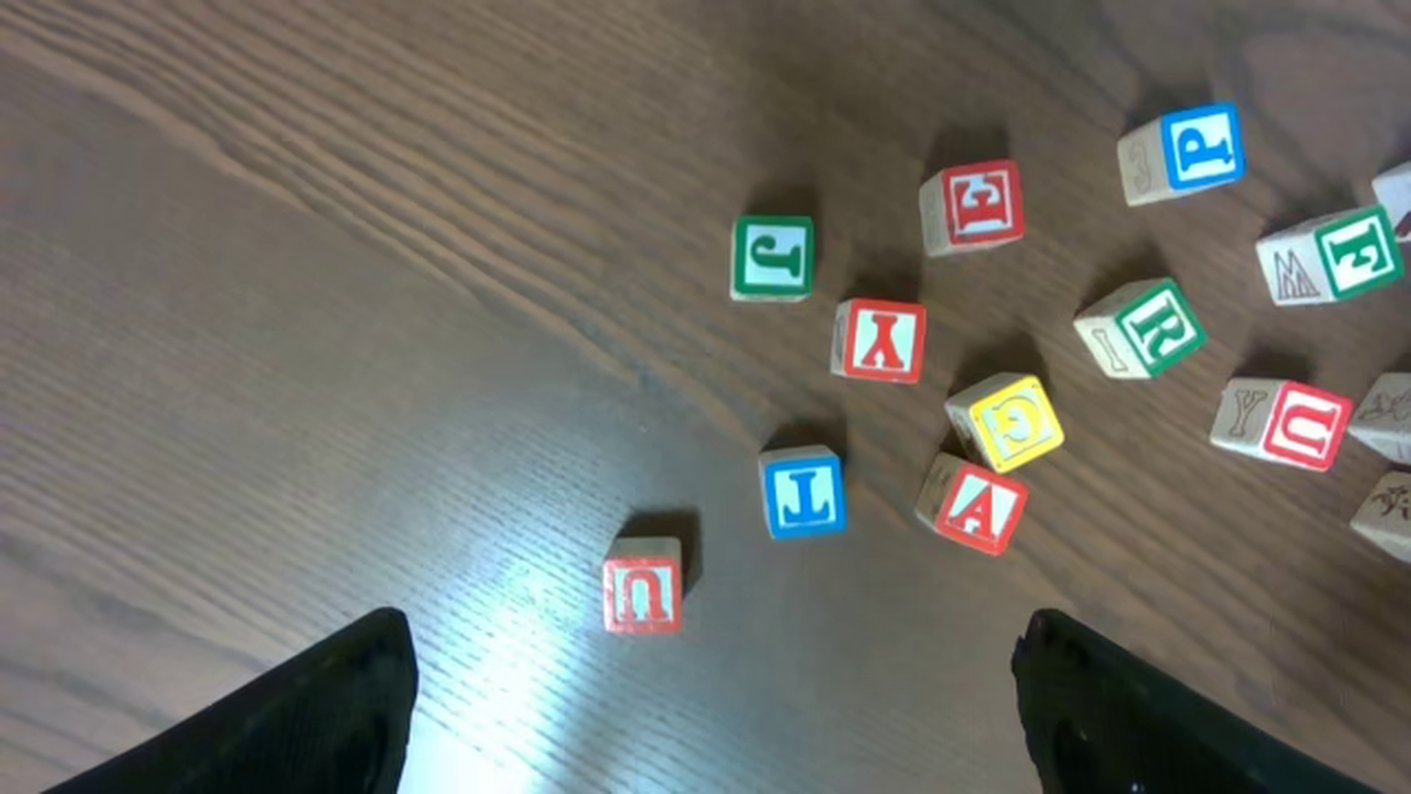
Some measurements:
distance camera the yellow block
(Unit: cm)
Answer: Approximately 28.0cm.
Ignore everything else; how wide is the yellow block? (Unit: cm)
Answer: Approximately 3.0cm.
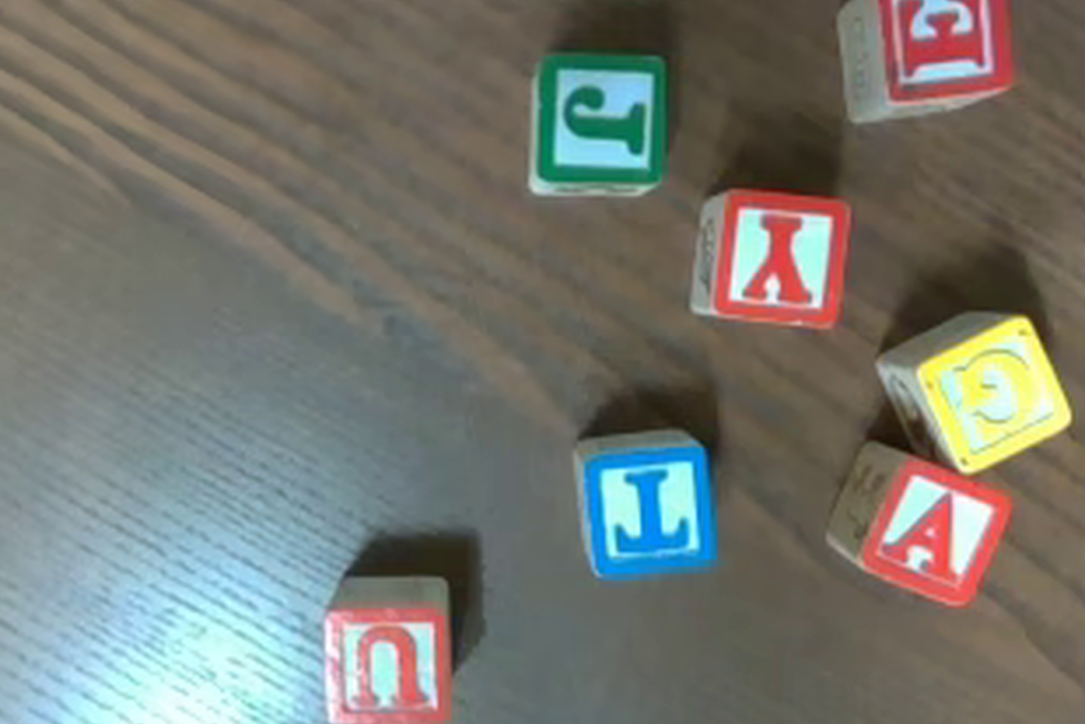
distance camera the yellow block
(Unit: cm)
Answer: Approximately 27.4cm.
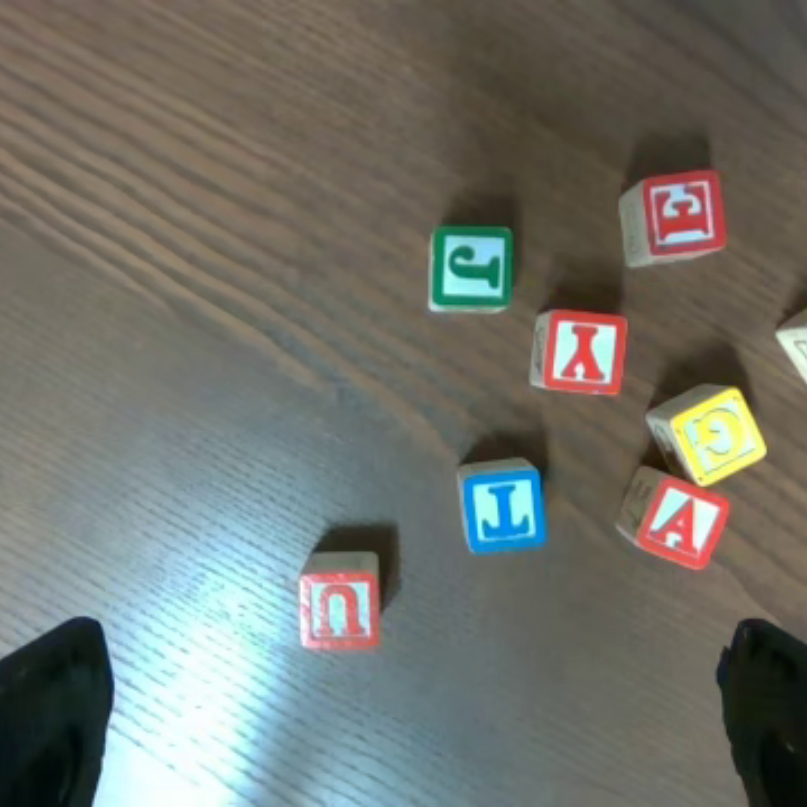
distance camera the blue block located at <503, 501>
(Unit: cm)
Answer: Approximately 28.1cm.
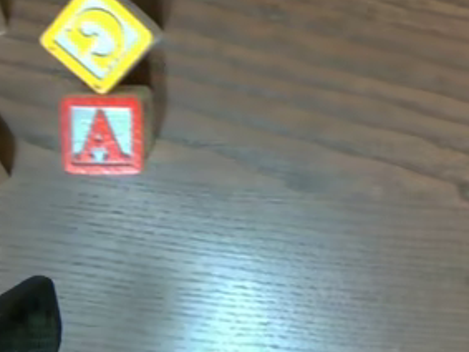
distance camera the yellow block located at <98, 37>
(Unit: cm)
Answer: Approximately 19.5cm.
